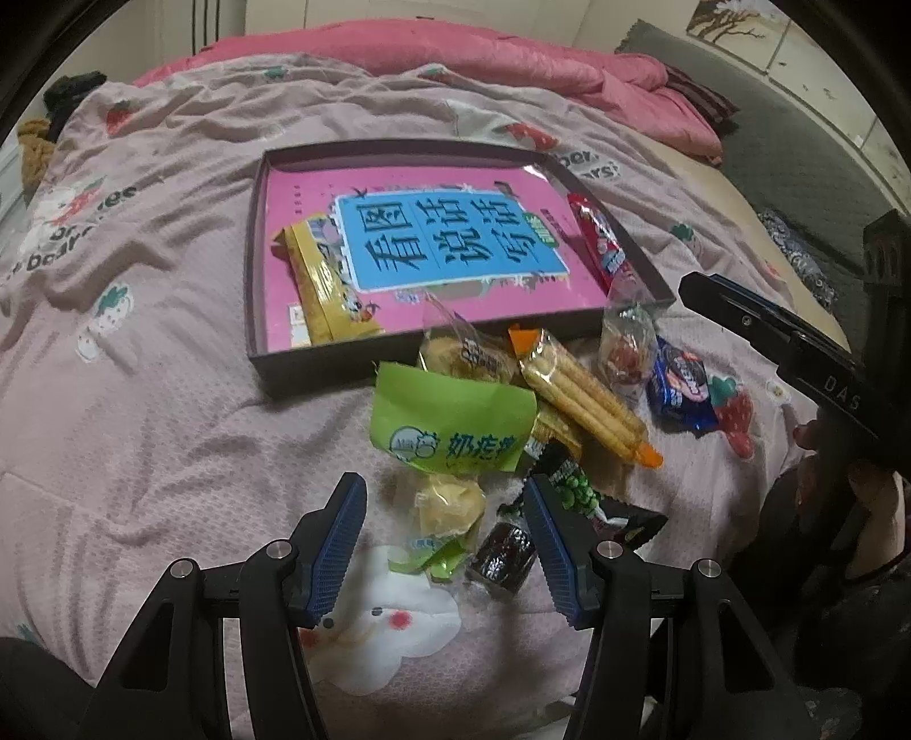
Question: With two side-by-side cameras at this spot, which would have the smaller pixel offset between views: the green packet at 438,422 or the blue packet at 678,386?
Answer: The blue packet.

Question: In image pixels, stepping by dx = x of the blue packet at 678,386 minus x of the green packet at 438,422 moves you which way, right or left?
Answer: Right.

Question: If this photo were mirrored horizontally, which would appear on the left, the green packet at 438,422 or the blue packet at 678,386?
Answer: The blue packet.

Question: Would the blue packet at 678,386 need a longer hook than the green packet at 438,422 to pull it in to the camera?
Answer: Yes.

